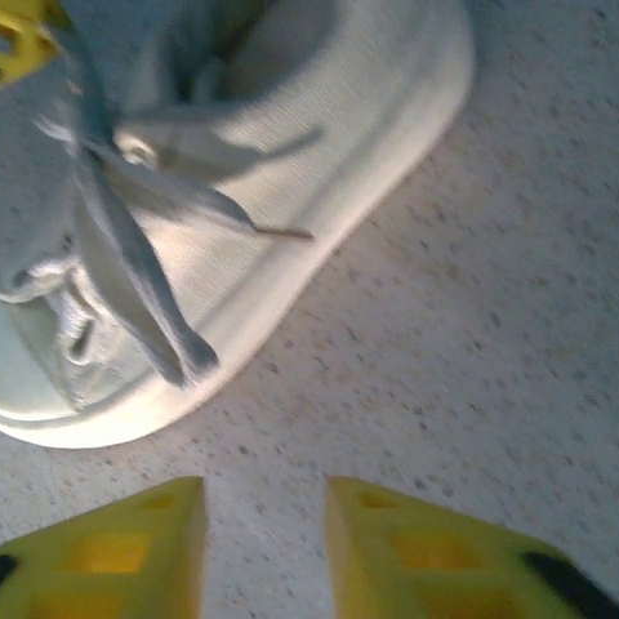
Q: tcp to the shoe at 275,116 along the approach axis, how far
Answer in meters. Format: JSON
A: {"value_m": 0.070}
